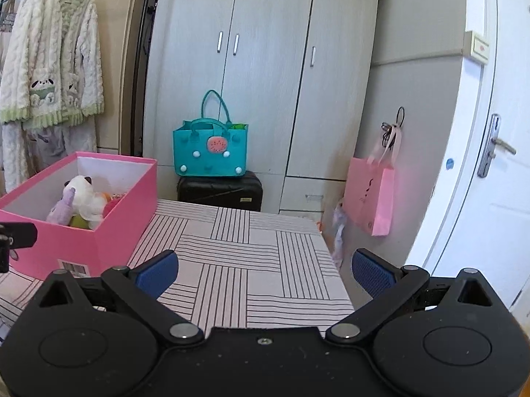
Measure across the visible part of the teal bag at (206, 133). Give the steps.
Physical span ≈ 29.4 cm
Edge pixels: (172, 133), (247, 133)
Span in the image = 247 - 172 = 75 px
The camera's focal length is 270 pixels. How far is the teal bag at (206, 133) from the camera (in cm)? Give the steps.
Distance from the camera = focal length * physical span / span in the image = 270 * 29.4 / 75 = 105.8 cm
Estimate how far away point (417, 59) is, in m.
0.836
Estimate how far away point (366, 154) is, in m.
1.241
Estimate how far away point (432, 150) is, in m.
0.759
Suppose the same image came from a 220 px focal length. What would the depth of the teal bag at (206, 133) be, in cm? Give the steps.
Distance from the camera = focal length * physical span / span in the image = 220 * 29.4 / 75 = 86.2 cm
